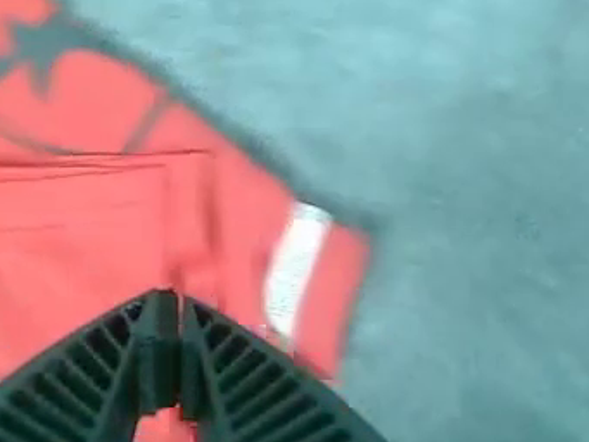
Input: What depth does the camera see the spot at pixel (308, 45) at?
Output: 28.1 centimetres
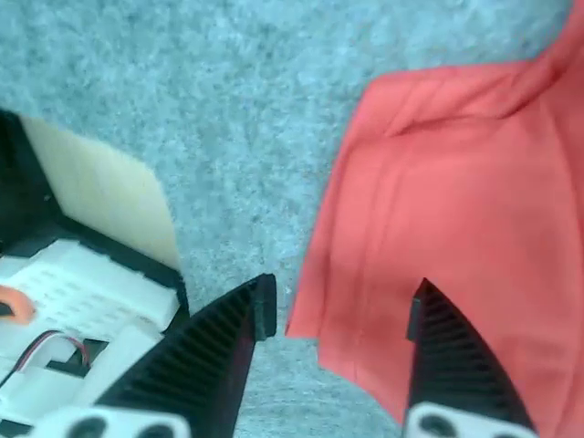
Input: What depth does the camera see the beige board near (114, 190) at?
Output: 15.4 centimetres
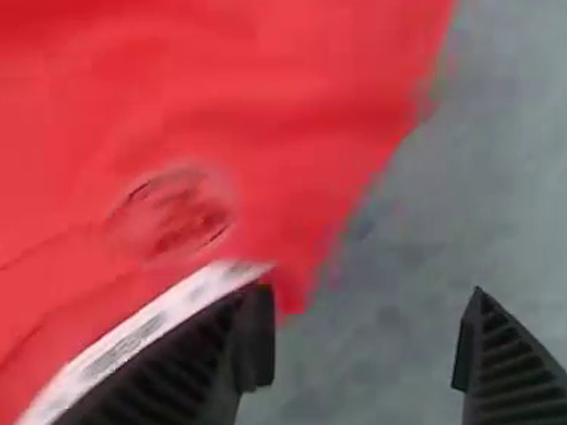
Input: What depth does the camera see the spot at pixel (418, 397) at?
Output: 20.4 centimetres
